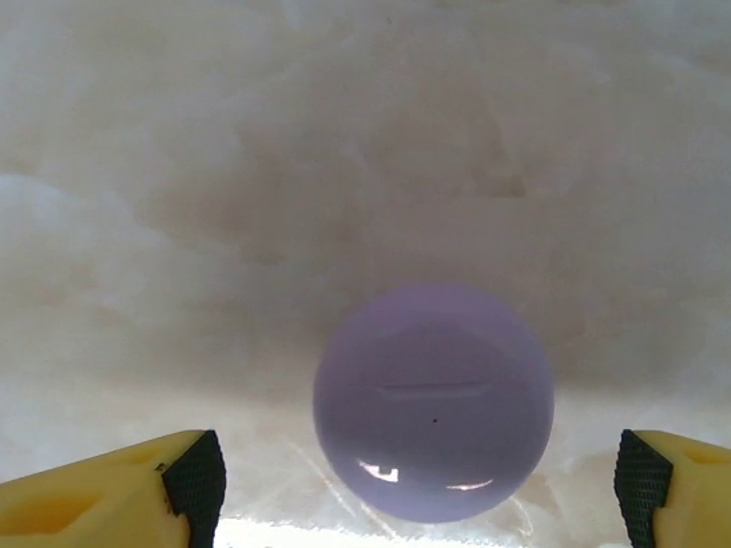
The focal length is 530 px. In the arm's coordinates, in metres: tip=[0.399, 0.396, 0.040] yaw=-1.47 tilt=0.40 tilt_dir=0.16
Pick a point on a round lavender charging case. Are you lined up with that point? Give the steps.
Round lavender charging case: at (434, 396)
Going straight down, the gripper lands at: (422, 440)
Offset right in the image ≈ 0.002 m
Offset up in the image ≈ 0.009 m
Image right, in the arm's axes = (cos(yaw), sin(yaw)) = (cos(-1.47), sin(-1.47)) = (0.101, -0.995)
Image up, in the arm's axes = (-sin(yaw), cos(yaw)) = (0.995, 0.101)
Move = offset right × image right + offset up × image up = 0.002 × (0.101, -0.995) + 0.009 × (0.995, 0.101) = (0.009, -0.001) m
New position = tip + move = (0.399, 0.396) + (0.009, -0.001) = (0.408, 0.395) m
Distance to move = √(0.009² + (-0.001)²) = 0.009 m
Lined up (within 0.02 m)? 0.009 < 0.02, so yes
